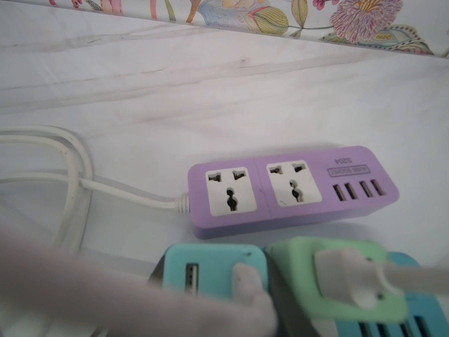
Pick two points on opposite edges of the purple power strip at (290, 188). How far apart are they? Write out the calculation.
Physical span ≈ 15.4 cm
Edges: (190, 203), (388, 174)
Span in the image = √((388 - 190)² + (203 - 174)²) = 200 px
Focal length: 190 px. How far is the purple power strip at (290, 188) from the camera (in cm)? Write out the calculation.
Distance = focal length · physical span / span in the image = 190 · 15.4 / 200 = 14.6 cm
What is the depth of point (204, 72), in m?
0.26
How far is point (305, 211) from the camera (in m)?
0.13
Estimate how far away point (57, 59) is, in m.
0.27
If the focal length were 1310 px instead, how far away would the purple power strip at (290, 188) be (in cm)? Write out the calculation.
Distance = focal length · physical span / span in the image = 1310 · 15.4 / 200 = 100.9 cm
